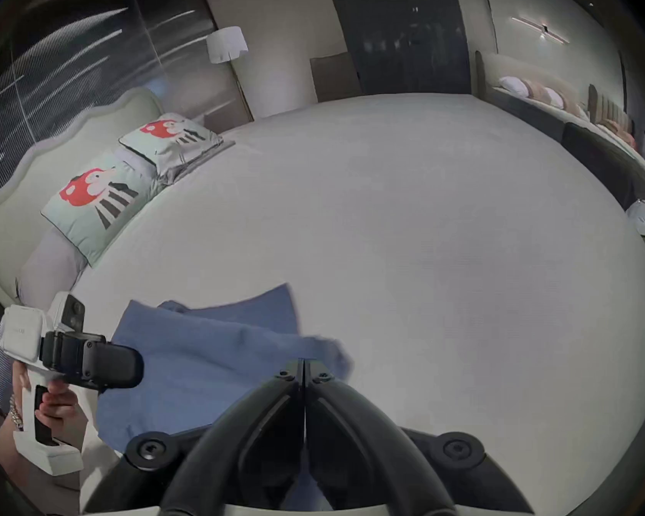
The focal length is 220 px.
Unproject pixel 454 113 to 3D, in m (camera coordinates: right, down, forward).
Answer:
(0.449, -0.486, 0.545)

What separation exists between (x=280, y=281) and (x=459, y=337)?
6.91 inches

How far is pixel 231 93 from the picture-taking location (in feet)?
6.237

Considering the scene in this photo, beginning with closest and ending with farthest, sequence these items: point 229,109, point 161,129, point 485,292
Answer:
point 485,292
point 161,129
point 229,109

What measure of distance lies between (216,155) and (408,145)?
0.689 metres

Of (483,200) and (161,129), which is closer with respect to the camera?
(483,200)

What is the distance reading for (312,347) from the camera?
0.152m

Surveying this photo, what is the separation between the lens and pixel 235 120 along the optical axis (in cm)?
202.0

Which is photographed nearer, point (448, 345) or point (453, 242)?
point (448, 345)

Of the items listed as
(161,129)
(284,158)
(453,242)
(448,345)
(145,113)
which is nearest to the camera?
(448,345)

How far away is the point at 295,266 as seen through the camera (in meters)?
0.234

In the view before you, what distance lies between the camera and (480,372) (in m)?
0.120

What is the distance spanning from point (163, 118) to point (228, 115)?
137.5 cm

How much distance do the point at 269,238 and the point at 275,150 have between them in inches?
14.88

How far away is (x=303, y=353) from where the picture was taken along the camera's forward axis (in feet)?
0.481

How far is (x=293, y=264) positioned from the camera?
0.776 feet

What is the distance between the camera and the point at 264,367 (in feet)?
0.472

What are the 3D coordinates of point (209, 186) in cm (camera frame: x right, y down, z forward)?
(-28.0, -18.1, 48.1)

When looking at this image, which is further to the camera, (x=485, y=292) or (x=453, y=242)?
(x=453, y=242)

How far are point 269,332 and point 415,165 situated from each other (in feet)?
1.101

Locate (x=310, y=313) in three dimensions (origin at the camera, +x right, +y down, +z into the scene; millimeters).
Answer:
(-10, 49, 190)

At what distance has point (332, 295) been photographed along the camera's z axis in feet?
0.651

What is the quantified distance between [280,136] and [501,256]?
687 mm
